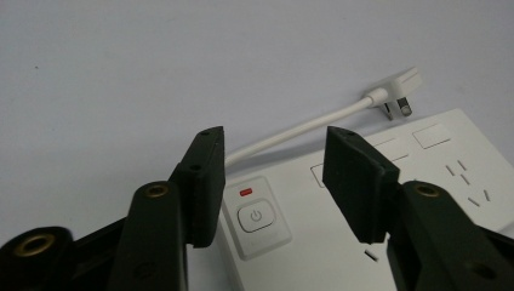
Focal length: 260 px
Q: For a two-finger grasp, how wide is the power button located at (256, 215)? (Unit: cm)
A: 1.8 centimetres
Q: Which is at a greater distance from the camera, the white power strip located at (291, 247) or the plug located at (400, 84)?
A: Looks like the plug.
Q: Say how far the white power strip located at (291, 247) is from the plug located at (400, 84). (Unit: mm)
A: Around 150 millimetres, point to point.
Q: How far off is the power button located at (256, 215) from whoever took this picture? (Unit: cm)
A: It's roughly 13.9 centimetres from the lens.
